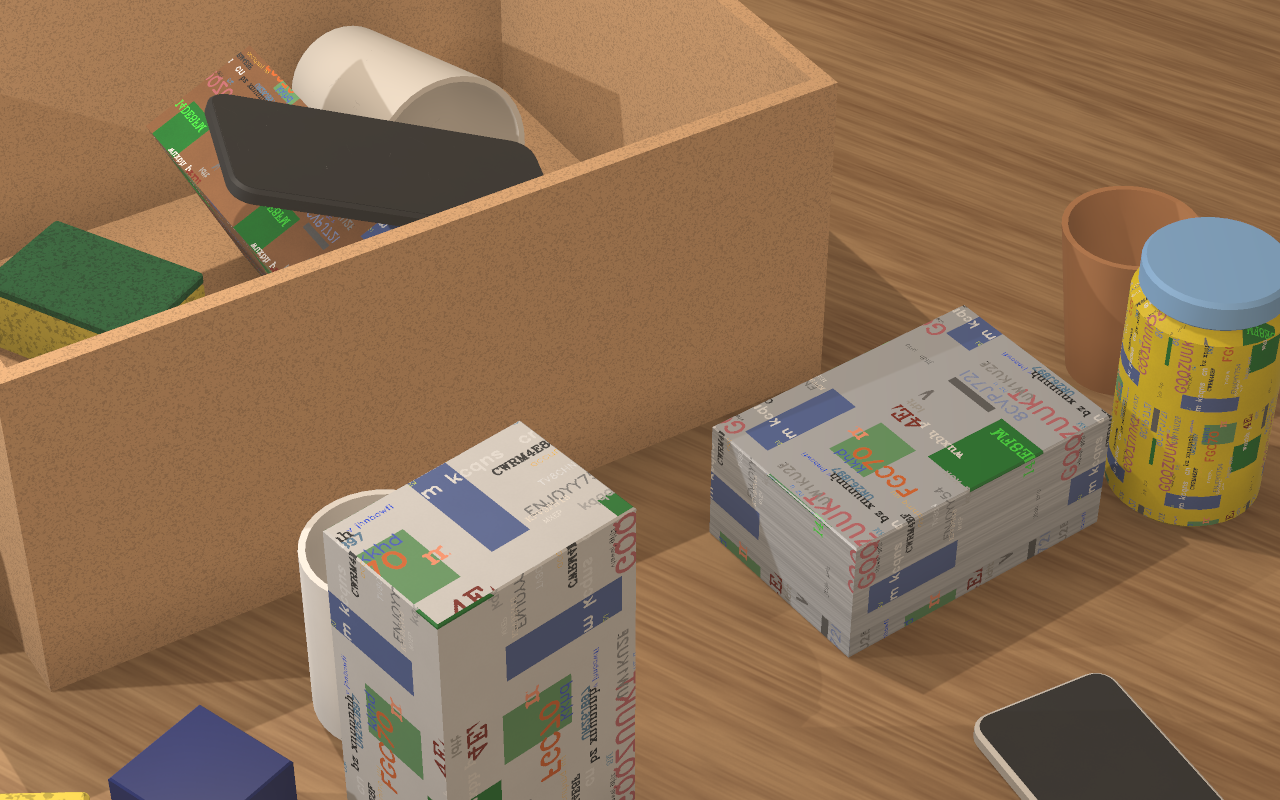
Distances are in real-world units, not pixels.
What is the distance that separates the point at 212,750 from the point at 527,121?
1.700 ft

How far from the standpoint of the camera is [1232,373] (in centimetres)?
122.8

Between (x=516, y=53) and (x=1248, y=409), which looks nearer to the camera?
(x=1248, y=409)

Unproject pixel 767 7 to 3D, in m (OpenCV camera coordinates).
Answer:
(0.073, -0.225, 1.628)

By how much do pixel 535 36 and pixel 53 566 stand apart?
0.459 meters

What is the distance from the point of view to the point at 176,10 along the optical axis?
1411 mm

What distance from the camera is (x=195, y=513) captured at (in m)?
1.199

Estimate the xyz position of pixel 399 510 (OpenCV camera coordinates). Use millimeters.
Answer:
(-88, 41, 1044)

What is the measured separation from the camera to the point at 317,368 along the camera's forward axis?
1.190m

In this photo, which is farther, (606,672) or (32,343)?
(32,343)

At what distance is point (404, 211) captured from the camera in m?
1.247

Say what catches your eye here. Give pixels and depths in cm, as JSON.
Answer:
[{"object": "phone", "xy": [355, 162], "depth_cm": 126.5}, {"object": "sponge", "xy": [83, 289], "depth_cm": 135.4}]

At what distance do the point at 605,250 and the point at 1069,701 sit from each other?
279mm

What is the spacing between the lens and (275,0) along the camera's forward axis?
1.440m

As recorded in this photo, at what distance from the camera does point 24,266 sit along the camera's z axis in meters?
1.368

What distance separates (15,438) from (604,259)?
27.4 centimetres

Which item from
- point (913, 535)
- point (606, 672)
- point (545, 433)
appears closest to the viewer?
point (606, 672)

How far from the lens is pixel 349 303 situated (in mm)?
1179
